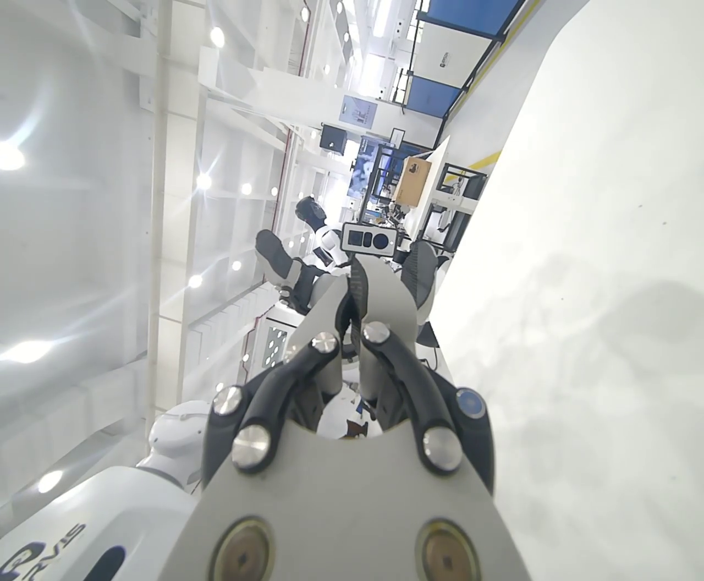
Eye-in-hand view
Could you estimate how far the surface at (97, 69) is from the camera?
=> 2.288 m.
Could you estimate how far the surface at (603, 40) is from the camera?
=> 0.277 m.
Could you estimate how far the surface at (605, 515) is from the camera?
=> 0.152 m.
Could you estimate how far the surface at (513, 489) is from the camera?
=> 0.220 m.
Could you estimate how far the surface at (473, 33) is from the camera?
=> 2.826 m.
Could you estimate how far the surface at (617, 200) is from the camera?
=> 0.207 m.
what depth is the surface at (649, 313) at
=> 0.163 m.
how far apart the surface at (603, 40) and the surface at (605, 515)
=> 0.452 m.
